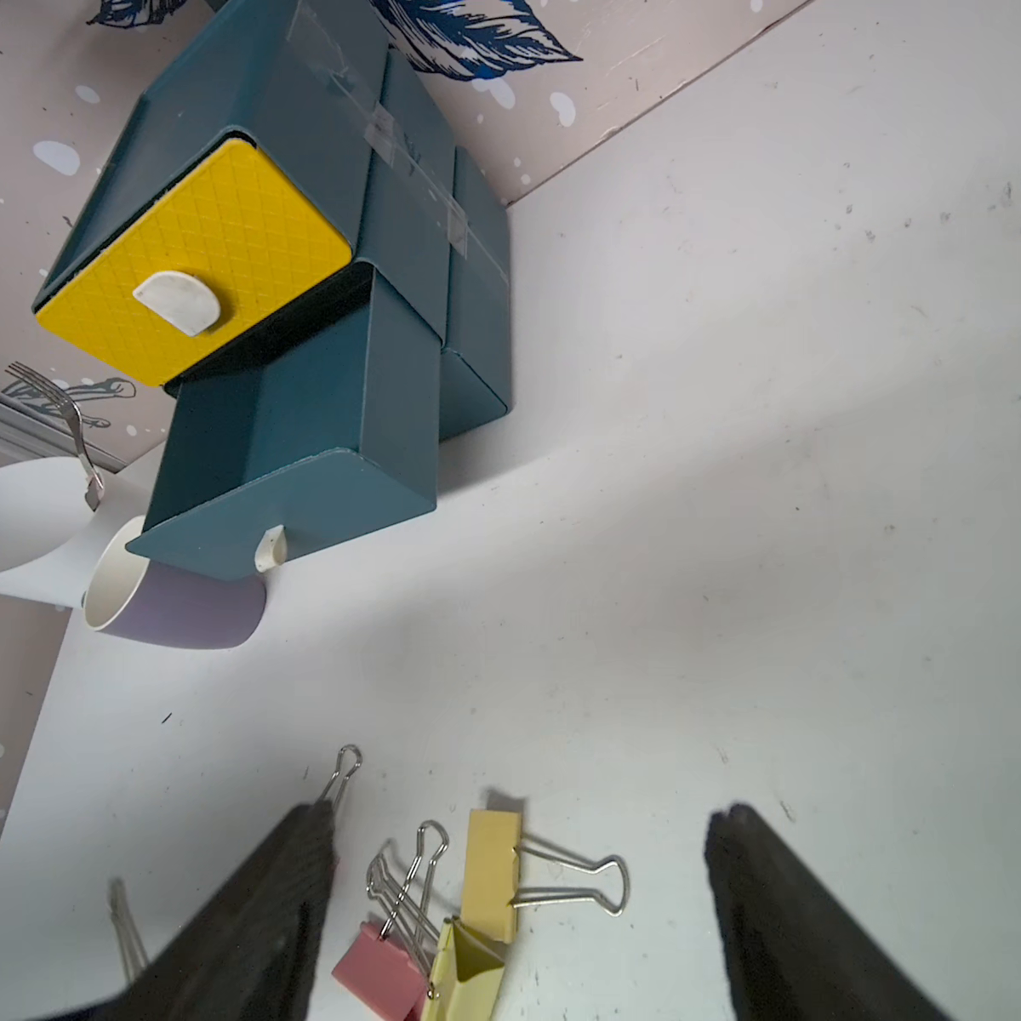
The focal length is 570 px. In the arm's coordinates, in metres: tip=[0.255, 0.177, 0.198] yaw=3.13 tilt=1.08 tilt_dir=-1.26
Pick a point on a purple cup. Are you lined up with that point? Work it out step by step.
Purple cup: at (146, 601)
Spot straight below the gripper: (757, 853)
Error right in the picture ≈ -0.357 m
Error up in the picture ≈ 0.140 m
Picture right, in the arm's axes = (cos(yaw), sin(yaw)) = (cos(3.13), sin(3.13)) = (-1.000, 0.012)
Picture up, in the arm's axes = (-sin(yaw), cos(yaw)) = (-0.012, -1.000)
Move = error right × picture right + error up × picture up = -0.357 × (-1.000, 0.012) + 0.140 × (-0.012, -1.000) = (0.355, -0.144) m
New position = tip + move = (0.255, 0.177) + (0.355, -0.144) = (0.610, 0.033) m
Distance to move = √(0.355² + (-0.144)²) = 0.383 m
Lined up (within 0.02 m)? 0.383 ≥ 0.02, so no
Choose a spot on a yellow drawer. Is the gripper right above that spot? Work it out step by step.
Yellow drawer: at (231, 228)
Spot straight below the gripper: (757, 853)
Error right in the picture ≈ -0.156 m
Error up in the picture ≈ 0.243 m
Picture right, in the arm's axes = (cos(yaw), sin(yaw)) = (cos(3.13), sin(3.13)) = (-1.000, 0.012)
Picture up, in the arm's axes = (-sin(yaw), cos(yaw)) = (-0.012, -1.000)
Move = error right × picture right + error up × picture up = -0.156 × (-1.000, 0.012) + 0.243 × (-0.012, -1.000) = (0.153, -0.245) m
New position = tip + move = (0.255, 0.177) + (0.153, -0.245) = (0.408, -0.068) m
Distance to move = √(0.153² + (-0.245)²) = 0.289 m
Lined up (within 0.02 m)? 0.289 ≥ 0.02, so no
